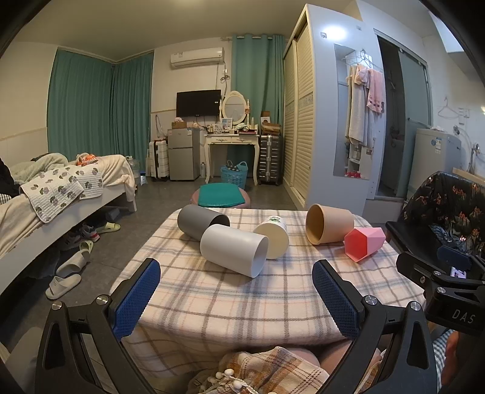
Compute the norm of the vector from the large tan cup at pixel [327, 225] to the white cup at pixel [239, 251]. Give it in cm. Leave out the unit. 18.7
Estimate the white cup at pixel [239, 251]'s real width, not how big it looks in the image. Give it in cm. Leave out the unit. 6.4
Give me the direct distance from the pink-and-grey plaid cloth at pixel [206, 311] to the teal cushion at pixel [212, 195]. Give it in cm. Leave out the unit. 60.6
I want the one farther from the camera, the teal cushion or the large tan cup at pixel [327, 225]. teal cushion
